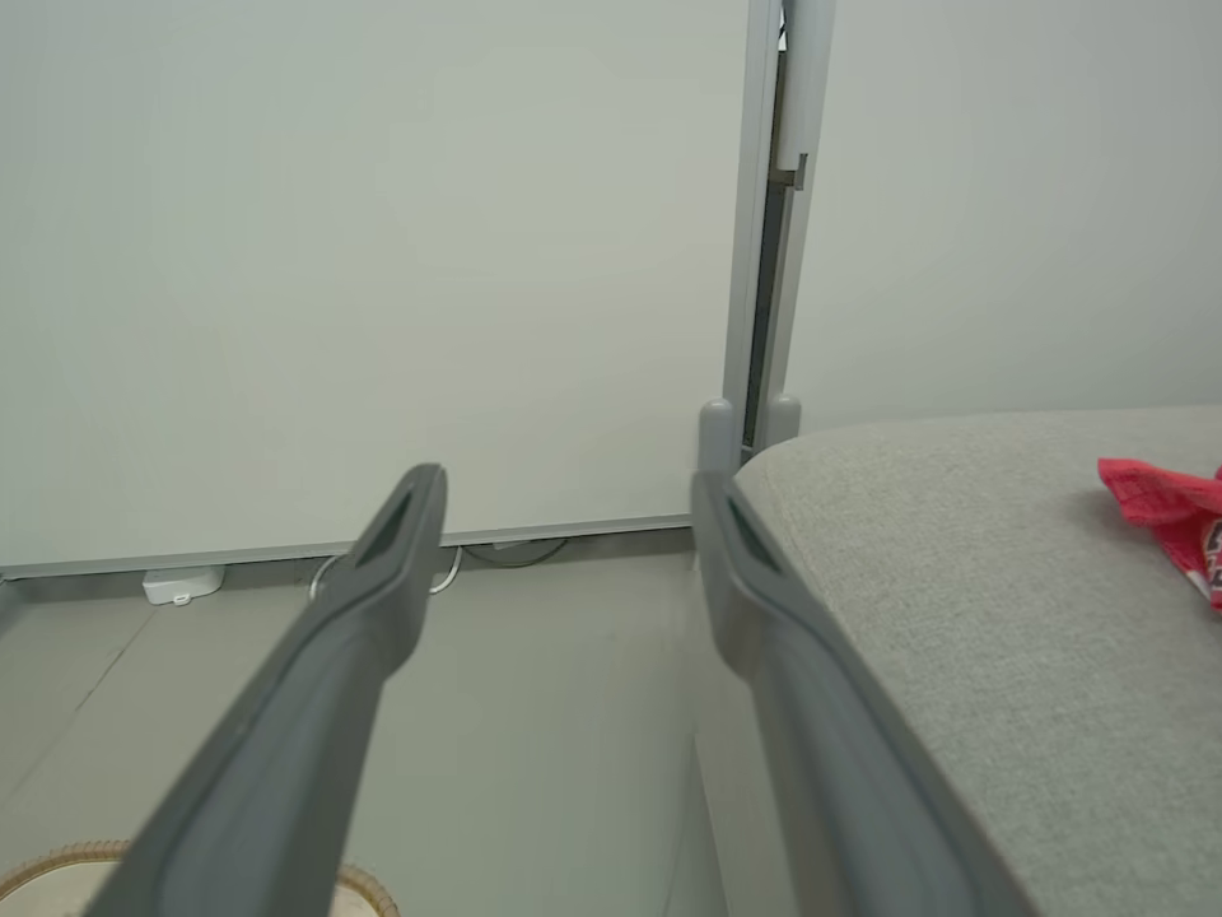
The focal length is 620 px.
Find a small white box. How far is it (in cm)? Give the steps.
Location: (175, 587)
Endpoints: (146, 590), (222, 583)
Size in pixels = √((222 − 146)² + (590 − 583)²) = 76 px
Real size ≈ 9.7 cm
Distance from the camera = focal length × real size ÷ size in pixels = 620 × 9.7 ÷ 76 = 79.1 cm
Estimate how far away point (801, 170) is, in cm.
61.3
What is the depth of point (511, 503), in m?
0.789
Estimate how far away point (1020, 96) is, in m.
0.579
